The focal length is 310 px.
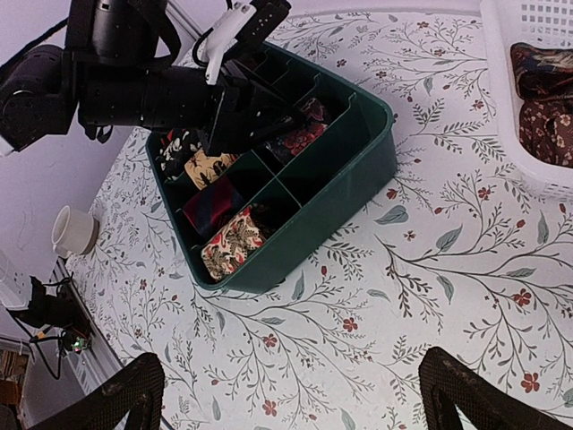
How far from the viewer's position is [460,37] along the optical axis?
1.090 feet

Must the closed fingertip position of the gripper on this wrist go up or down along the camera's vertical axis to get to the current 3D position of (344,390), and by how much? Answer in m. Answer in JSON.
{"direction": "down", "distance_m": 0.112}

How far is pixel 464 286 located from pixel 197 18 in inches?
33.67

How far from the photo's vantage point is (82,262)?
566mm

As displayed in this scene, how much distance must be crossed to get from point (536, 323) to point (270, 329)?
0.857ft

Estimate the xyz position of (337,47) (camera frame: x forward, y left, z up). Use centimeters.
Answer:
(43.6, -7.9, 26.5)

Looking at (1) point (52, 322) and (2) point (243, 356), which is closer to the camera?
(2) point (243, 356)

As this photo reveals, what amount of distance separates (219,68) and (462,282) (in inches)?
10.86

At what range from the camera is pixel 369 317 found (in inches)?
10.48

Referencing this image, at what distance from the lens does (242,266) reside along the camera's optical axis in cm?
25.3

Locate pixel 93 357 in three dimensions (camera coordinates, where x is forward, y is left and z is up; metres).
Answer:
(0.433, 0.351, -0.262)

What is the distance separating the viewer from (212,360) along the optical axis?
0.325 meters

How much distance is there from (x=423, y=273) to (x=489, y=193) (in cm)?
10.2

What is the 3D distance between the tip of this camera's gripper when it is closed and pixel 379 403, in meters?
0.196

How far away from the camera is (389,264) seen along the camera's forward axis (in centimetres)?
27.7

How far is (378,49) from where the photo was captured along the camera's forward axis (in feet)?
1.288

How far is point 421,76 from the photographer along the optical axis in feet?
1.113

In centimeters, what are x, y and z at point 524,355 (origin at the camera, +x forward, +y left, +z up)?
(18.4, -19.9, -12.0)

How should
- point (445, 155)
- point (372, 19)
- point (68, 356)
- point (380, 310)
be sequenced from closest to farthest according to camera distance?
point (380, 310), point (445, 155), point (372, 19), point (68, 356)

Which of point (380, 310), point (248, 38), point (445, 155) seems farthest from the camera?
point (445, 155)

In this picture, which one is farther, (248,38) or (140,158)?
(140,158)

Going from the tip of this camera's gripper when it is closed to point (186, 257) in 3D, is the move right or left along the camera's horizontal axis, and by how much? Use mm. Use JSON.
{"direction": "left", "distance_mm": 99}

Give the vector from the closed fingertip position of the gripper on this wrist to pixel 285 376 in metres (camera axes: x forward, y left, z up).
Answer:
(0.185, 0.004, -0.113)

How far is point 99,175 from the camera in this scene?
699 millimetres

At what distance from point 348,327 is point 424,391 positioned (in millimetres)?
190

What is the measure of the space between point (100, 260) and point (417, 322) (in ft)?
1.855

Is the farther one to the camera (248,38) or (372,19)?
(372,19)
